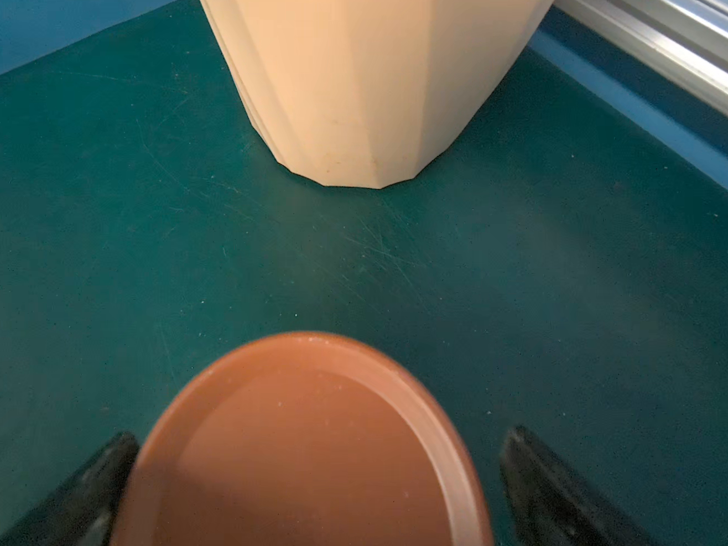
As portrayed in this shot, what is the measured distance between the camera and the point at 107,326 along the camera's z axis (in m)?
0.195

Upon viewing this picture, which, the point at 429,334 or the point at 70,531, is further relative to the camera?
the point at 429,334

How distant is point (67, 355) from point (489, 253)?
0.816 feet

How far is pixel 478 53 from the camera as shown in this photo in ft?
0.515

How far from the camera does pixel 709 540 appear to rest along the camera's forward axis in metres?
0.198

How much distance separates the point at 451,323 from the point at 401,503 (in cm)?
14.7

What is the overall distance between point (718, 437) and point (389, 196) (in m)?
0.201

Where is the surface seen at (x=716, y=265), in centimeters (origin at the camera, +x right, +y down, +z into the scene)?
(21.0, -0.6, 25.7)

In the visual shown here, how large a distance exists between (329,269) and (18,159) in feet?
0.766

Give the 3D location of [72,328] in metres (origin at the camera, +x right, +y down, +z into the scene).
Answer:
(-0.164, 0.029, 0.191)

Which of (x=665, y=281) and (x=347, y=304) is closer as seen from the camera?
(x=347, y=304)

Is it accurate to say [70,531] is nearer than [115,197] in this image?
Yes

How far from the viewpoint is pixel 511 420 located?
0.676 ft

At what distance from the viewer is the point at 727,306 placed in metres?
0.246

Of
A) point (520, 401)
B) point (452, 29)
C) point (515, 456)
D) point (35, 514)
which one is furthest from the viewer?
point (520, 401)

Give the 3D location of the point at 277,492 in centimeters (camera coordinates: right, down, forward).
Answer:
(-1.8, 4.1, 7.8)

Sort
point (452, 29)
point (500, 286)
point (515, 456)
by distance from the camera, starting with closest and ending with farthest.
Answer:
point (515, 456)
point (452, 29)
point (500, 286)

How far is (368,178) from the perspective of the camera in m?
0.228

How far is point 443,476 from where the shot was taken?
0.275 feet

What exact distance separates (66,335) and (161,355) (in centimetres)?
5.6

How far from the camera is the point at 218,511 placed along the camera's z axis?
7.5 centimetres

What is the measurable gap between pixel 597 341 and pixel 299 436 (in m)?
0.203

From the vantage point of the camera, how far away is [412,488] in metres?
0.082
